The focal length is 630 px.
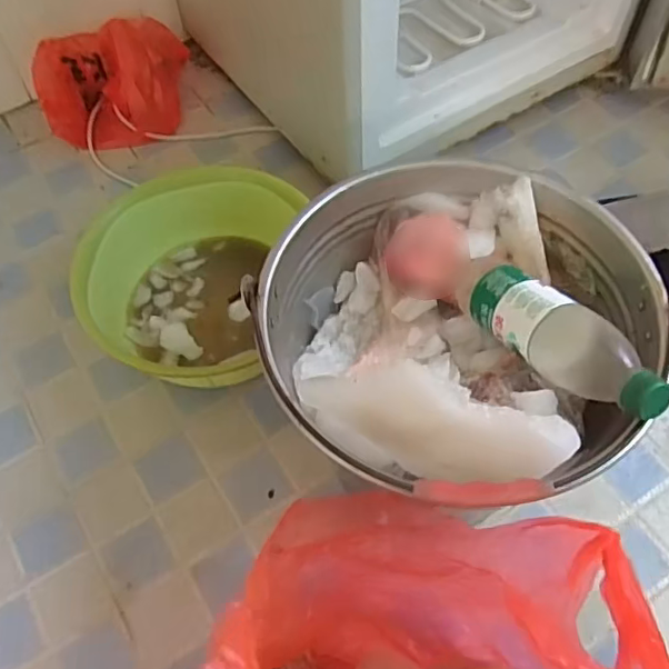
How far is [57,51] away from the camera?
1.002 metres

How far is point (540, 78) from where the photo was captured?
3.144 ft

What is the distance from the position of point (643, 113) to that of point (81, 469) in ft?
3.237

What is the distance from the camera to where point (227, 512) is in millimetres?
702

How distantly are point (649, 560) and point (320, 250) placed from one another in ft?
1.549

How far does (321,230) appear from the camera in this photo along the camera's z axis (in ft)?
1.920

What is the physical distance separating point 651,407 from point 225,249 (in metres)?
0.598

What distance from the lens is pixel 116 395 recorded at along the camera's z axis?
2.575 ft

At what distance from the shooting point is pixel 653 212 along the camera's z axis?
86.0cm

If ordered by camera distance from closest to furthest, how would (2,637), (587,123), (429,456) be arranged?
(429,456) → (2,637) → (587,123)

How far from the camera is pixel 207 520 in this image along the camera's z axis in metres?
0.699

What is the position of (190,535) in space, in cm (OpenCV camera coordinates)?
(-15.9, 22.2, 69.3)

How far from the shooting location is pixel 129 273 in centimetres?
82.5

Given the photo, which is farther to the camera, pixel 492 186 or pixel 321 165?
pixel 321 165

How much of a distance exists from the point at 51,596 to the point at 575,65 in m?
1.016

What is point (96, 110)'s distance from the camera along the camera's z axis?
1.041 m

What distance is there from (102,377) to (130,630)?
303 mm

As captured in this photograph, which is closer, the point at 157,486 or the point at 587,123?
the point at 157,486

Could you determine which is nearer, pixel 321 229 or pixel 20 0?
pixel 321 229

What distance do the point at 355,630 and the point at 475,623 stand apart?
122 mm

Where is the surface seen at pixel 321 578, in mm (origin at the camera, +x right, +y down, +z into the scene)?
(-12, 225, 578)

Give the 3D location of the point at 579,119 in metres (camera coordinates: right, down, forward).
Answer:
(0.401, -0.352, 1.039)

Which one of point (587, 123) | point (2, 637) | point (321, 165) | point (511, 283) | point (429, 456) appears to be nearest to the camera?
point (429, 456)
